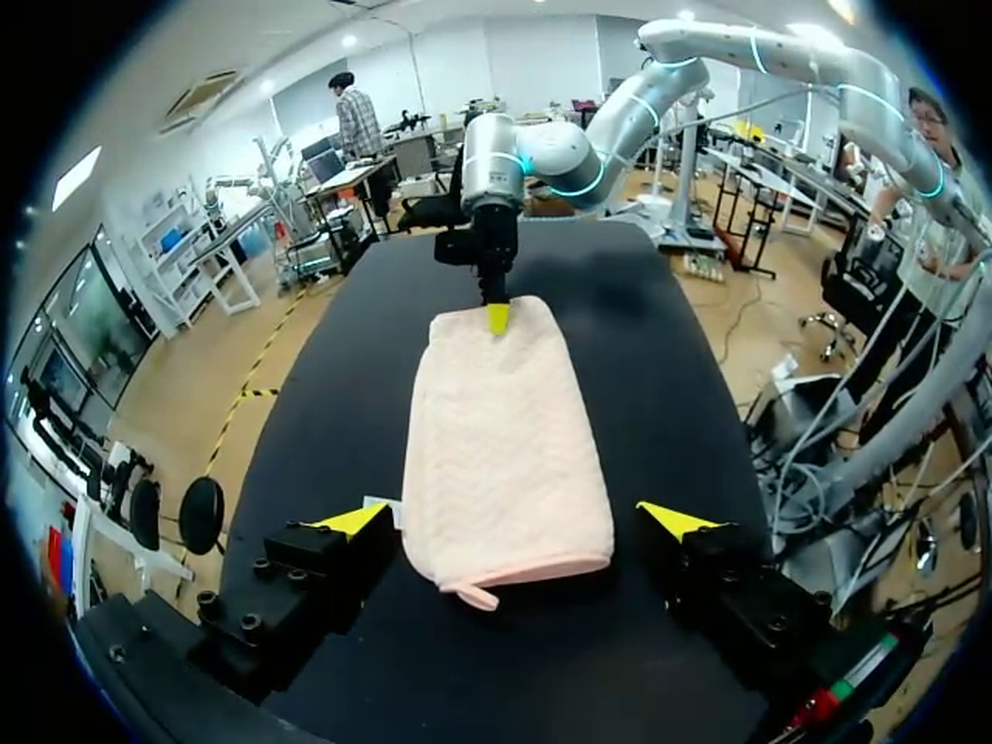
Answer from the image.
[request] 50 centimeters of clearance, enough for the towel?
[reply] Yes
